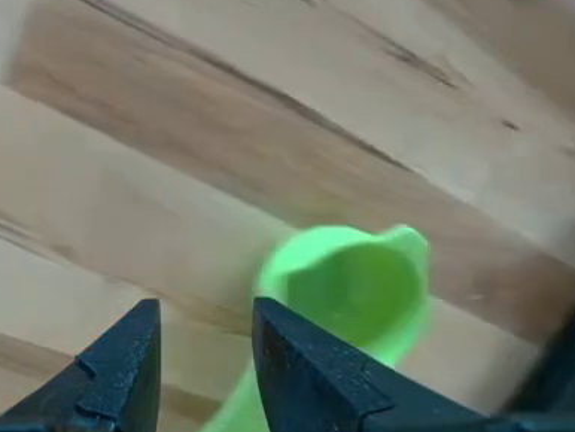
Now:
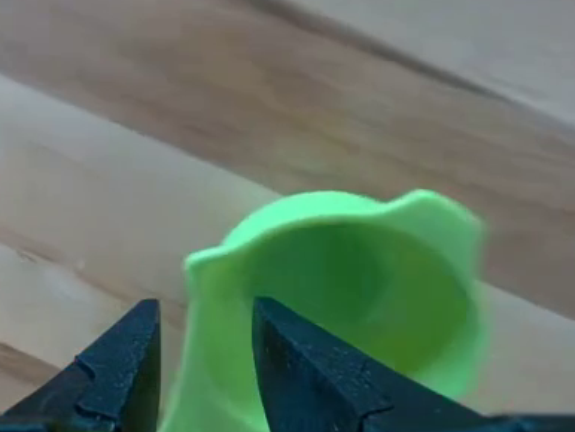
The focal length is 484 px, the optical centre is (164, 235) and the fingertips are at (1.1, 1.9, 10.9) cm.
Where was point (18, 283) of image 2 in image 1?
[97, 305]
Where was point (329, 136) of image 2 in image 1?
[325, 190]
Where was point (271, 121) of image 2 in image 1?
[288, 177]
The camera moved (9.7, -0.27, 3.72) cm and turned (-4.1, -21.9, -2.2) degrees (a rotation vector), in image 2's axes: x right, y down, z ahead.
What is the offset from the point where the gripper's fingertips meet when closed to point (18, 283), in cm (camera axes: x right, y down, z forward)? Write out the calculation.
Same point in image 1: (97, 305)
Lens distortion: small
With the camera's turn undone = (97, 305) rotated by (4.1, 21.9, 2.2) degrees = (283, 272)
Parallax in x = 283 - 18 = 265 px
Pixels from centre = 283 - 164 = 119 px
Depth = (focal length * move right - pixels from centre * move ahead) / parallax = (484 * 9.7 - 119 * 3.72) / 265 = (4694.8 - 442.68) / 265 = 4252.12 / 265 = 16.0 cm
Right of the camera = (x - centre x) * depth / focal length = (18 - 164) * 16.0 / 484 = -4.8 cm
Down from the camera = (y - centre y) * depth / focal length = (283 - 235) * 16.0 / 484 = 1.6 cm
Offset = (right, down, depth) - fingertips = (-4.8, 1.6, 16.0) - (1.1, 1.9, 10.9) = (-5.9, -0.3, 5.1) cm
Between the fingers? no
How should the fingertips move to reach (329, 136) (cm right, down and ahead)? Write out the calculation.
Same point in image 1: (325, 190)
Lens distortion: small
With the camera's turn undone = (325, 190) rotated by (4.1, 21.9, 2.2) degrees = (581, 151)
Parallax in x = 581 - 329 = 252 px
Pixels from centre = 581 - 164 = 417 px
Depth = (focal length * move right - pixels from centre * move ahead) / parallax = (484 * 9.7 - 417 * 3.72) / 252 = (4694.8 - 1551.24) / 252 = 3143.56 / 252 = 12.5 cm
Right of the camera = (x - centre x) * depth / focal length = (329 - 164) * 12.5 / 484 = 4.3 cm
Down from the camera = (y - centre y) * depth / focal length = (136 - 235) * 12.5 / 484 = -2.6 cm
Offset = (right, down, depth) - fingertips = (4.3, -2.6, 12.5) - (1.1, 1.9, 10.9) = (3.2, -4.5, 1.6) cm
Between the fingers? no
